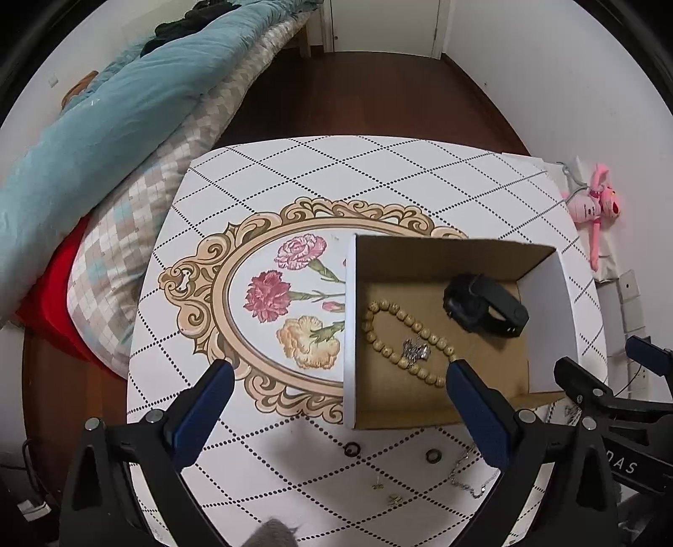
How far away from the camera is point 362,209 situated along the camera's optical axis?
25.7cm

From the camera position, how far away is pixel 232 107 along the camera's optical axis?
429mm

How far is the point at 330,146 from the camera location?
297 millimetres

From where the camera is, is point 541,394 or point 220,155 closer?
point 541,394

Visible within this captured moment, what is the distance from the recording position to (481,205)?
0.257m

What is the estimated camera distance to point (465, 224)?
24.8 centimetres

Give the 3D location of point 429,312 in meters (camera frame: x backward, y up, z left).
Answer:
(-0.214, -0.023, -0.079)

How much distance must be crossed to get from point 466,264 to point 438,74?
1.871m

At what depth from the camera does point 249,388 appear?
0.648 ft

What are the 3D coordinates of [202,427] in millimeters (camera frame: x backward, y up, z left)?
(-73, -51, 49)

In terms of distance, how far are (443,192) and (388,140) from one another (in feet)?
0.348

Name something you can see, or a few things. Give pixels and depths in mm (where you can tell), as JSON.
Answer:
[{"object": "wooden bead bracelet", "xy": [380, 343]}, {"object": "floral oval motif", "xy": [269, 294], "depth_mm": 227}, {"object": "thin silver necklace", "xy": [471, 475]}, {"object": "small silver charm", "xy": [416, 350], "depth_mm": 199}, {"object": "teal quilt", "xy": [105, 109]}, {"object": "black watch band", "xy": [486, 305]}]

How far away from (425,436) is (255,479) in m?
0.149

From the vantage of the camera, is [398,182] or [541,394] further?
[398,182]

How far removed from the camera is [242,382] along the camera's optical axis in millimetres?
199

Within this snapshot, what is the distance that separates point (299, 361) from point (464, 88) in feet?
6.064

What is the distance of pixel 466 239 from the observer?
6.32 inches

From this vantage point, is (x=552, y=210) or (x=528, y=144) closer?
(x=552, y=210)
